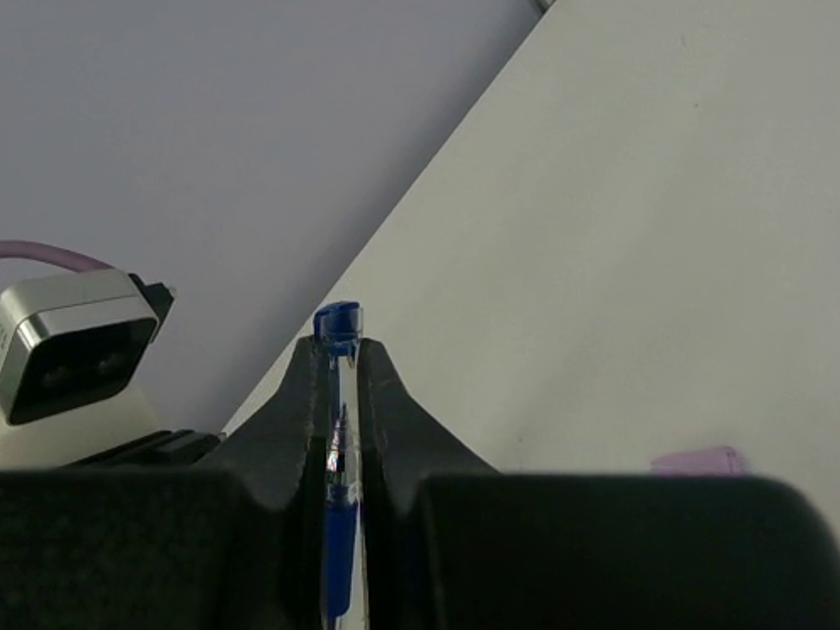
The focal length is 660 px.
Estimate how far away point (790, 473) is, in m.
0.346
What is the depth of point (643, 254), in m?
0.490
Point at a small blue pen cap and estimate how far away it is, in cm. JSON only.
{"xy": [337, 323], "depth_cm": 14.6}
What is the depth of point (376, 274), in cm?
68.3
